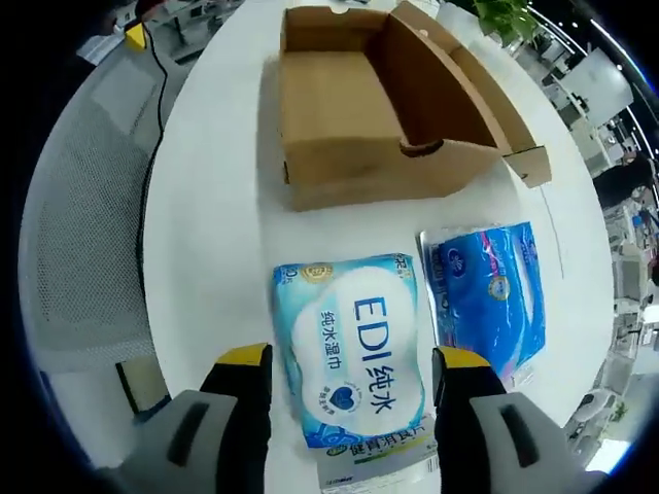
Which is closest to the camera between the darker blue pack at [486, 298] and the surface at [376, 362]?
The surface at [376, 362]
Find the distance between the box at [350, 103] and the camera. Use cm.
21.0 cm
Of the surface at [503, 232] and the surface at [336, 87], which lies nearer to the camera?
The surface at [503, 232]
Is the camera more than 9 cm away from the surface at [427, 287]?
Yes
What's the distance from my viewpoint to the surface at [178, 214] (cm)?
16.3 cm
